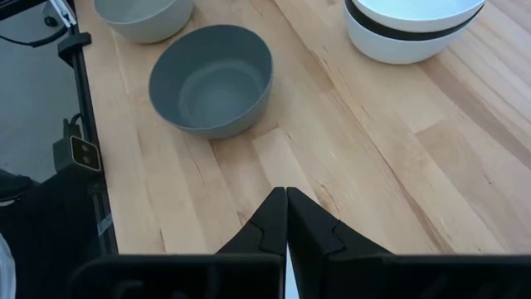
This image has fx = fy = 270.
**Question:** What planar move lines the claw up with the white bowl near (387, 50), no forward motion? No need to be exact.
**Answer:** 14 cm right, 6 cm up

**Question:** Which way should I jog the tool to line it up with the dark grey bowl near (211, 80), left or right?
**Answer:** left

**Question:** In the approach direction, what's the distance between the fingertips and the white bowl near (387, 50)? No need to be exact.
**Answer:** around 26 cm

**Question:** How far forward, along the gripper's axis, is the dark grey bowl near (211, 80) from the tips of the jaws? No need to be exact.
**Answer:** around 31 cm

